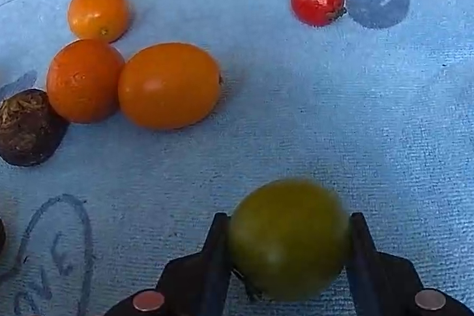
**Question:** If only the left half of the picture were kept, would the dark fruit near 27,131 be cropped out?
**Answer:** no

**Question:** Using the usual image convention with the origin at the top-left corner, which has a smaller row index: the red tomato near 317,2 or the dark fruit near 27,131?
**Answer:** the red tomato

**Question:** From the camera's angle, does the red tomato near 317,2 head right if it's pushed away from the dark fruit near 27,131?
**Answer:** yes

**Question:** Where would you grab the red tomato near 317,2, its right or left side, to pull it out toward the nearest side edge of the image?
**Answer:** right

